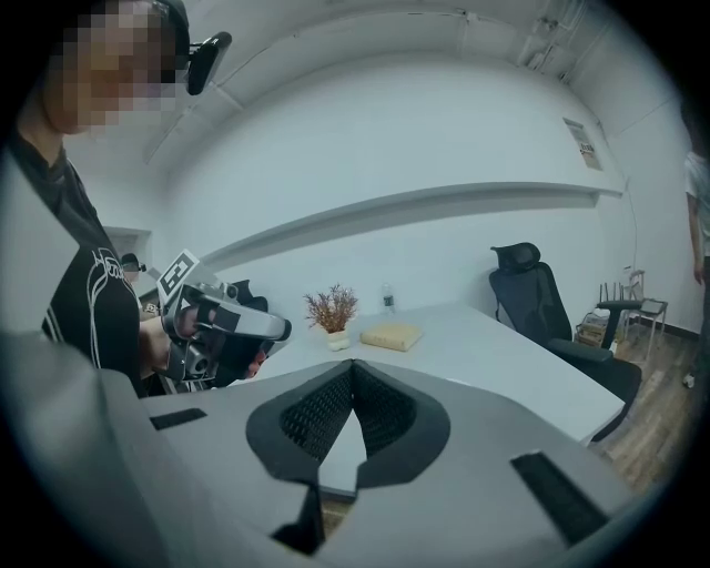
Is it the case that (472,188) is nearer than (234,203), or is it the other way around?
(472,188)

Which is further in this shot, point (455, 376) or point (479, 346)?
point (479, 346)

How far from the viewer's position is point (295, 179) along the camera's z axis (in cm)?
101.9

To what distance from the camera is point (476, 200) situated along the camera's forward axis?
925 millimetres

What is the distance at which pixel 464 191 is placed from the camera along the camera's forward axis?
0.905 meters

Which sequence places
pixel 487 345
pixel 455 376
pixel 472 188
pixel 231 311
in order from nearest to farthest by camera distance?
1. pixel 231 311
2. pixel 455 376
3. pixel 487 345
4. pixel 472 188

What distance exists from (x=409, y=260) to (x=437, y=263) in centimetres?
18.3

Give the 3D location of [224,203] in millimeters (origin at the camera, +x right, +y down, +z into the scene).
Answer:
(-1146, -688, 1174)

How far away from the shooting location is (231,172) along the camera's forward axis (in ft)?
3.752

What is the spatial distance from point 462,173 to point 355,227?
75.8cm

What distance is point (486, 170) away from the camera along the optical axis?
763mm

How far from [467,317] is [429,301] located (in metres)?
0.348

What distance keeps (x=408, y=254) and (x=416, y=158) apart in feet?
2.001

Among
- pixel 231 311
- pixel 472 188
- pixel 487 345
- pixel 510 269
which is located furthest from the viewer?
pixel 472 188

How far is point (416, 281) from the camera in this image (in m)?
1.052

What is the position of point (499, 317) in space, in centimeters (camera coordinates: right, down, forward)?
(98.1, 24.4, 92.2)

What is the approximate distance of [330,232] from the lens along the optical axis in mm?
1135

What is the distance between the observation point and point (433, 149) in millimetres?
824

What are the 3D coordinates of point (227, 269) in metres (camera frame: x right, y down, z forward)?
(-1.193, -0.121, 1.351)

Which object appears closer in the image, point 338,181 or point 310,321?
point 338,181

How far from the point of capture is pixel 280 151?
1.031 m

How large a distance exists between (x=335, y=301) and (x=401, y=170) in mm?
851

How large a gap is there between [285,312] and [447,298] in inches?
46.77
